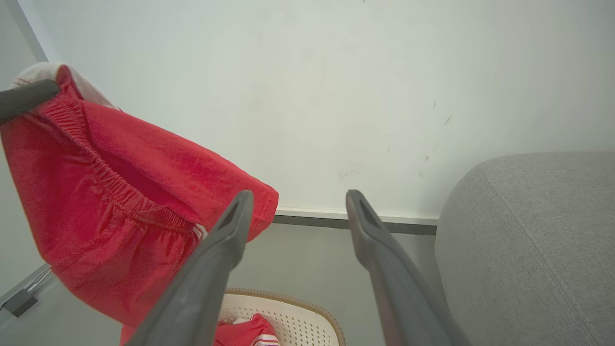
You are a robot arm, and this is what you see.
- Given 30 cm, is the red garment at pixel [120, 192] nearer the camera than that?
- yes
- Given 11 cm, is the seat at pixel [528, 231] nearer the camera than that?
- no
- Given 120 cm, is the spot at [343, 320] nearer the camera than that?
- yes
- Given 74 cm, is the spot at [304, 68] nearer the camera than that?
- yes
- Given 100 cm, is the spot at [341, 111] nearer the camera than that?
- yes
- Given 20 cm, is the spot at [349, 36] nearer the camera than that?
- no
